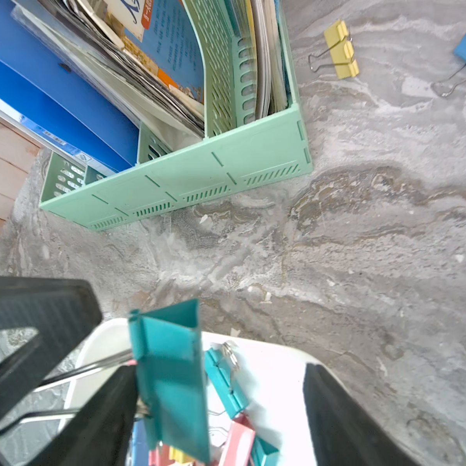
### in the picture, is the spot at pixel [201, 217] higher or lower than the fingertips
Higher.

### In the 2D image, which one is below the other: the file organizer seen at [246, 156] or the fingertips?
The fingertips.

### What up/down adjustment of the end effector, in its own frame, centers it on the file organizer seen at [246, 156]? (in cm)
Up 3.4 cm.

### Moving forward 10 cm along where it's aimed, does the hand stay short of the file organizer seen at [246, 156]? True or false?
True.

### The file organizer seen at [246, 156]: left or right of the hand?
Right.

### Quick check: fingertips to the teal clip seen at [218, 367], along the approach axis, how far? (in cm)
About 8.9 cm.

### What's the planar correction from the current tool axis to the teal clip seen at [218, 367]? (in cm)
Left 0.5 cm / down 11.1 cm.

